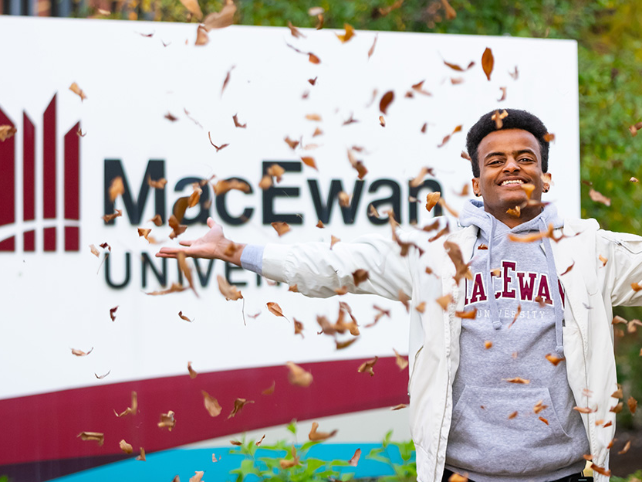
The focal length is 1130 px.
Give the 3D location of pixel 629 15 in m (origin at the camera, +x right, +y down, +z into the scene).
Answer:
(2.66, -1.95, 9.59)

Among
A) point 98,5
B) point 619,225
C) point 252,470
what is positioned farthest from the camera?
point 98,5

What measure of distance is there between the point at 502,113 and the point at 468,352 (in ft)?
2.31

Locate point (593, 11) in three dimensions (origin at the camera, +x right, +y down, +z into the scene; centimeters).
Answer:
(224, -189, 916)

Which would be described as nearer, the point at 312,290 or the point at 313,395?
the point at 312,290

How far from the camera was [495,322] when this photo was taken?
317cm

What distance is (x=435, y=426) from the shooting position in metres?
3.13

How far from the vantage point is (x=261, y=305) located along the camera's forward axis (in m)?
5.94

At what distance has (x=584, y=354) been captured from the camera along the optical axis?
3188 millimetres

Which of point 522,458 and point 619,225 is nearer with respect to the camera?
point 522,458

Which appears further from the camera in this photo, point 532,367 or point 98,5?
point 98,5

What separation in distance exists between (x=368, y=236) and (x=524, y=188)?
511 mm

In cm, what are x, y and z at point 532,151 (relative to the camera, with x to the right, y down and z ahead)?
(62, -26, 328)

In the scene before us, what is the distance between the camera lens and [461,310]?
3193 mm

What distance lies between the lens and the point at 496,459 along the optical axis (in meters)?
3.08

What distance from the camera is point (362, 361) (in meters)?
5.98

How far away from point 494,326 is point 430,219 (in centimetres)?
259

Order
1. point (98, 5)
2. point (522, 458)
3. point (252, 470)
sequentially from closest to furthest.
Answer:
point (522, 458) < point (252, 470) < point (98, 5)

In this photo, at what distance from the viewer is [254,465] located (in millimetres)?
5422

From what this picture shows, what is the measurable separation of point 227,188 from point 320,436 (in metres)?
0.89

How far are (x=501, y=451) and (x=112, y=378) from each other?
3.04 m

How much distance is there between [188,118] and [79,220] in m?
0.76

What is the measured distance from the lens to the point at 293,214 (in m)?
5.96
